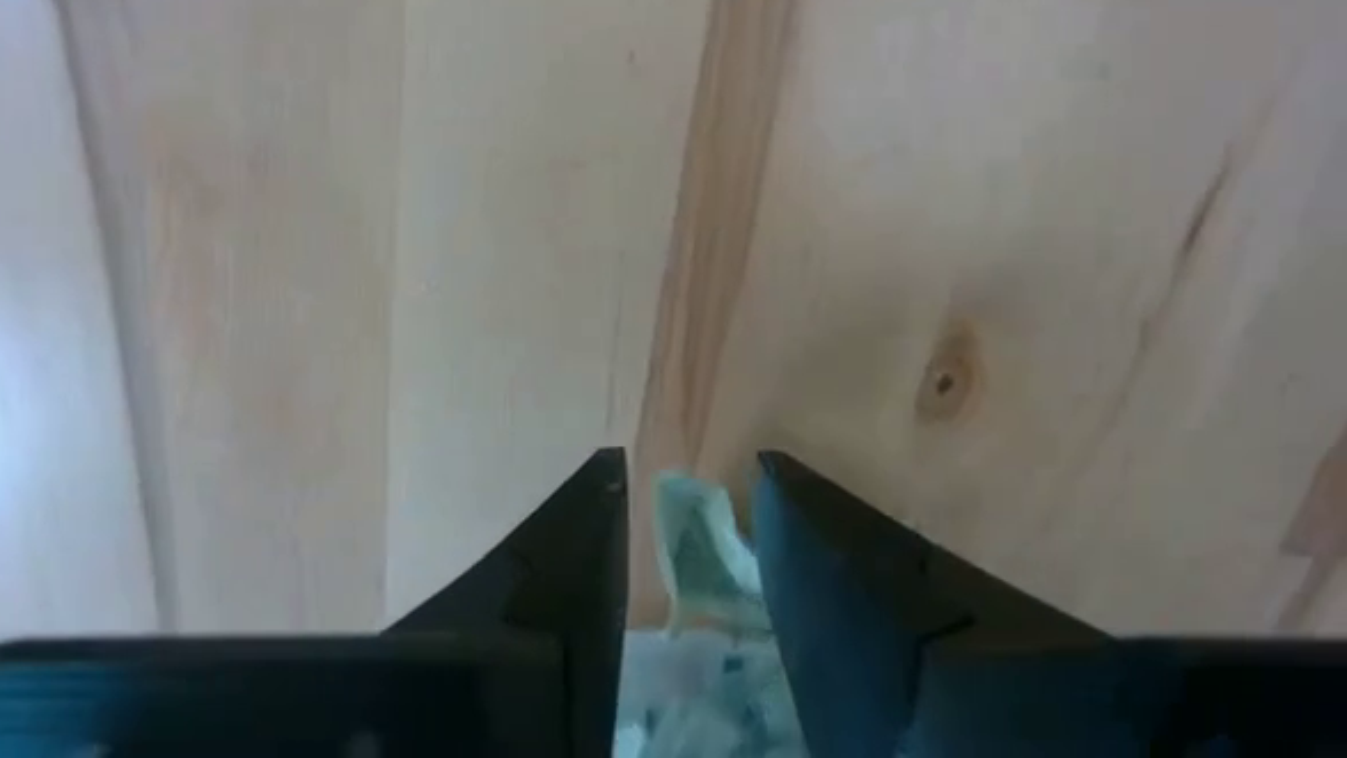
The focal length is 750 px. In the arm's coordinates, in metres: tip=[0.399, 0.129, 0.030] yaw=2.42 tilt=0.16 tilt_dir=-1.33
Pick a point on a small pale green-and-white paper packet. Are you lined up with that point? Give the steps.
Small pale green-and-white paper packet: at (702, 550)
Spot straight below the gripper: (698, 441)
Offset right in the picture ≈ 0.001 m
Offset up in the picture ≈ -0.021 m
Picture right, in the arm's axes = (cos(yaw), sin(yaw)) = (cos(2.42), sin(2.42)) = (-0.751, 0.661)
Picture up, in the arm's axes = (-sin(yaw), cos(yaw)) = (-0.661, -0.751)
Move = offset right * picture right + offset up * picture up = 0.001 * (-0.751, 0.661) + (-0.021) * (-0.661, -0.751) = (0.013, 0.016) m
New position = tip + move = (0.399, 0.129) + (0.013, 0.016) = (0.412, 0.145) m
Length of the move = sqrt(0.013^2 + 0.016^2) = 0.021 m
Lined up (within 0.02 m)? 0.021 >= 0.02, so no
